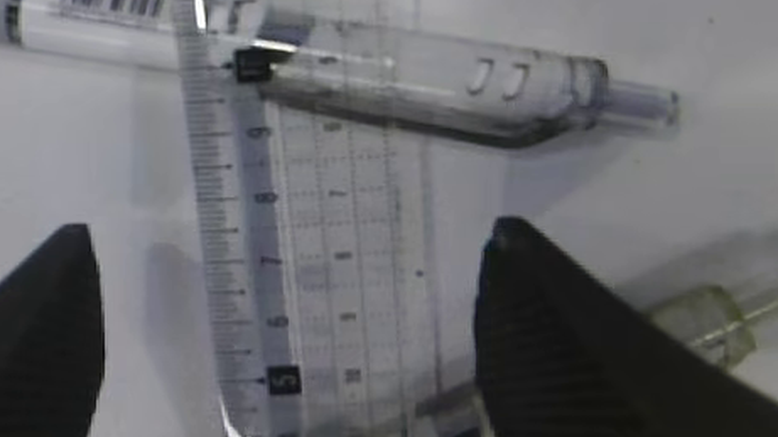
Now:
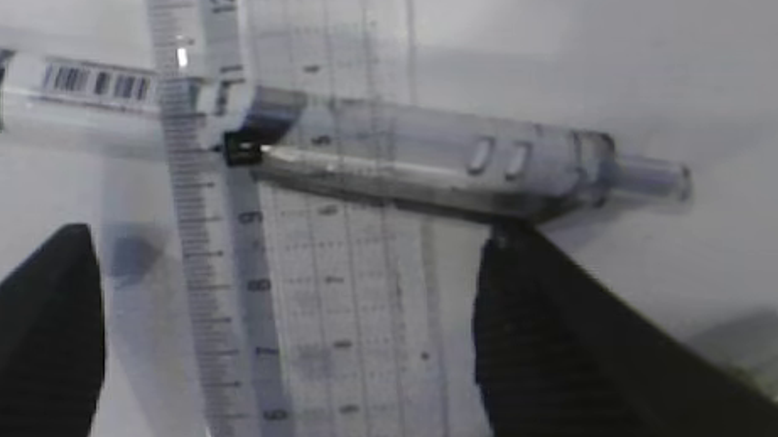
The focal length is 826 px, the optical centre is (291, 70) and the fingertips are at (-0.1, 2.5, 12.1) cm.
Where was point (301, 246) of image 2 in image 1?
[306, 161]
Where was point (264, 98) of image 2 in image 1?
[274, 18]
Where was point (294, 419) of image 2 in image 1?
[295, 325]
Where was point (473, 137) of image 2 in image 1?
[473, 59]
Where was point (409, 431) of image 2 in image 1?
[403, 340]
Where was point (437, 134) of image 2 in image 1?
[439, 56]
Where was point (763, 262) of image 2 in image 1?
[745, 186]
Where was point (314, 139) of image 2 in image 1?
[321, 58]
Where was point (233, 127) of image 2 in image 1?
[244, 45]
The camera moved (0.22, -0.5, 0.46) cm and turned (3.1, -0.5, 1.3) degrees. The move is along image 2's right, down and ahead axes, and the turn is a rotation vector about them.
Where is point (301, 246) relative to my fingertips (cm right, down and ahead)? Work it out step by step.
Same point in image 1: (306, 161)
Lens distortion: small
With the camera's turn undone = (306, 161) rotated by (-3.1, 0.5, -1.3) degrees = (316, 206)
Shift in y = 206 - 246 = -40 px
Pixels from centre = 206 - 70 = 136 px
Depth = (focal length * move down - pixels from centre * move ahead) / shift = (826 * (-0.5) - 136 * 0.46) / (-40) = (-413 - 62.56) / (-40) = -475.56 / (-40) = 11.9 cm
Right of the camera = (x - centre x) * depth / focal length = (301 - 291) * 11.9 / 826 = 0.1 cm
Down from the camera = (y - centre y) * depth / focal length = (246 - 70) * 11.9 / 826 = 2.5 cm
From the fingertips = (right, down, depth) - fingertips = (0.1, 2.5, 11.9) - (-0.1, 2.5, 12.1) = (0.2, 0.0, -0.2) cm
If I closed now, would that point be between the fingertips? yes
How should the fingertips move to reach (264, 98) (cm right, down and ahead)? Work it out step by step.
Same point in image 1: (274, 18)
Lens distortion: small
With the camera's turn undone = (274, 18) rotated by (-3.1, 0.5, -1.3) degrees = (281, 63)
Shift in y = 63 - 98 = -35 px
Pixels from centre = 63 - 70 = -7 px
Depth = (focal length * move down - pixels from centre * move ahead) / shift = (826 * (-0.5) - (-7) * 0.46) / (-35) = (-413 - (-3.22)) / (-35) = -409.78 / (-35) = 11.7 cm
Right of the camera = (x - centre x) * depth / focal length = (264 - 291) * 11.7 / 826 = -0.4 cm
Down from the camera = (y - centre y) * depth / focal length = (98 - 70) * 11.7 / 826 = 0.4 cm
From the fingertips = (right, down, depth) - fingertips = (-0.4, 0.4, 11.7) - (-0.1, 2.5, 12.1) = (-0.3, -2.1, -0.4) cm
If I closed now, would that point be between the fingertips? no
